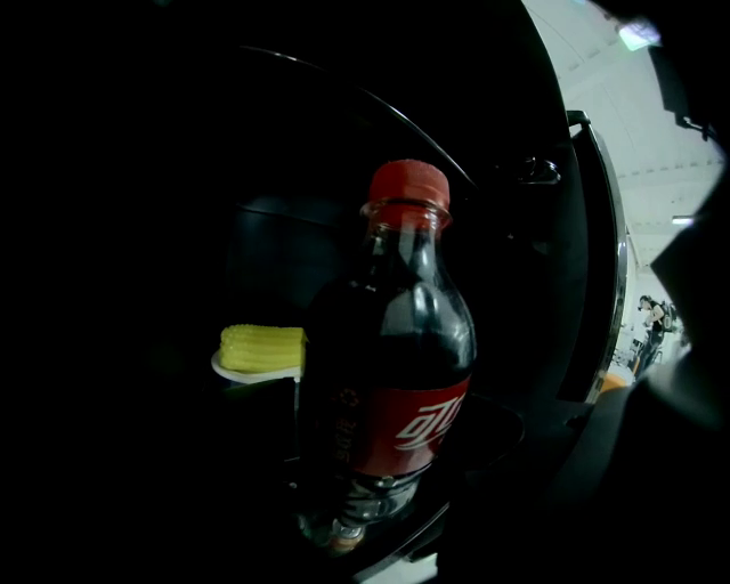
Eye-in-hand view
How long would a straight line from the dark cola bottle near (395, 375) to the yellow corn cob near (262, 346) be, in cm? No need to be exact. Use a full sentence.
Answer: The 3D distance between the dark cola bottle near (395, 375) and the yellow corn cob near (262, 346) comes to 16 centimeters.
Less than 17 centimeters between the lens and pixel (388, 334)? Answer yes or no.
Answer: yes
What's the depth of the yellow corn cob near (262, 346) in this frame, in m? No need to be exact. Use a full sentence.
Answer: The camera sees the yellow corn cob near (262, 346) at a depth of 0.17 meters.
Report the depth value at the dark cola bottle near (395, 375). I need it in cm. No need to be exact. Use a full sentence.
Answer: Measured from the camera, the dark cola bottle near (395, 375) is 7 centimeters away.
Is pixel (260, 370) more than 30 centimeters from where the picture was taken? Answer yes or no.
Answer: no
